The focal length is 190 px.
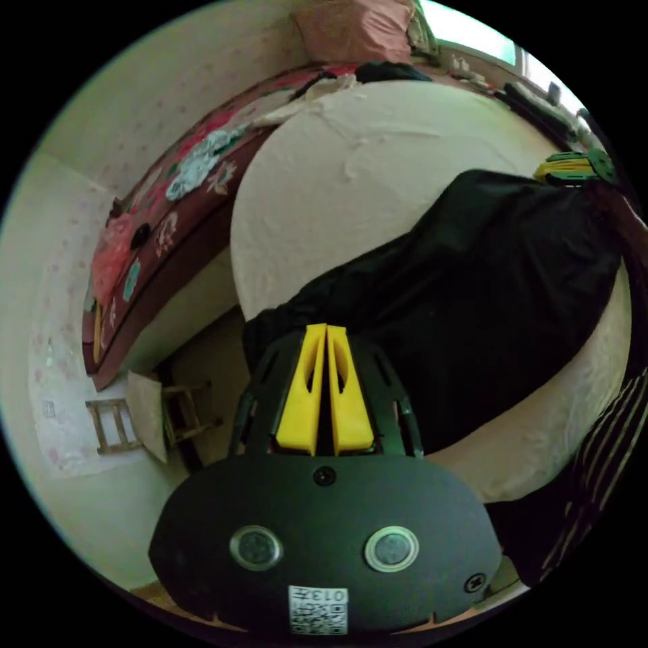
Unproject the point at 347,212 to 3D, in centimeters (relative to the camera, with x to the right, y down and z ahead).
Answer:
(3.0, -17.2, 25.0)

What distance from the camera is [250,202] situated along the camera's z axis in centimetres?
30.7

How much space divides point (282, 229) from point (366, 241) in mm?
135

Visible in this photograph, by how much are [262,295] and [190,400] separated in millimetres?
1353

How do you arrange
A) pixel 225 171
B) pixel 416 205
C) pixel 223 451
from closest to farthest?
pixel 416 205 → pixel 225 171 → pixel 223 451

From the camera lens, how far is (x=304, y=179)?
11.03 inches

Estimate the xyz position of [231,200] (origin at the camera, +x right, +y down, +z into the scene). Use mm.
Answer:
(-292, -392, 458)

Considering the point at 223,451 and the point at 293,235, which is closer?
the point at 293,235

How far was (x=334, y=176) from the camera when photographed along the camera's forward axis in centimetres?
26.5

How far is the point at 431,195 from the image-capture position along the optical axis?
0.723ft

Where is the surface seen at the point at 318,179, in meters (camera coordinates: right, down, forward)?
(-0.015, -0.261, 0.272)

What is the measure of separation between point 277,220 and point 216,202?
377mm

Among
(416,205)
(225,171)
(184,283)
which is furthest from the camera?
(184,283)

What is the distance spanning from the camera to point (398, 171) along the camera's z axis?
0.778 ft

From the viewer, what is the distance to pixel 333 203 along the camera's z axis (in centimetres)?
25.8

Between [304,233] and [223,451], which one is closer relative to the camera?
[304,233]

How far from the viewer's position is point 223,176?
44.7cm

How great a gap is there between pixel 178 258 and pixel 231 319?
30.93 inches

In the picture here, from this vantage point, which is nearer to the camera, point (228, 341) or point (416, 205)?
point (416, 205)

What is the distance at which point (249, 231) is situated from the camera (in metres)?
0.29

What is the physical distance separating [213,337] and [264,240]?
1310 millimetres

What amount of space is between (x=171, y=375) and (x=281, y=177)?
6.478 ft

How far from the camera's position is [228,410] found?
124.1 centimetres
